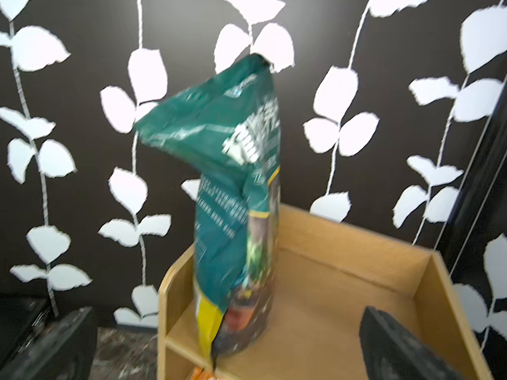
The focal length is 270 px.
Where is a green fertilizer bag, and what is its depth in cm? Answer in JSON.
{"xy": [216, 125], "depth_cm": 22.7}
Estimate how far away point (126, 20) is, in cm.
48.4
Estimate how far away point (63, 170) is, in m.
0.587
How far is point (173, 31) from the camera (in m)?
0.486
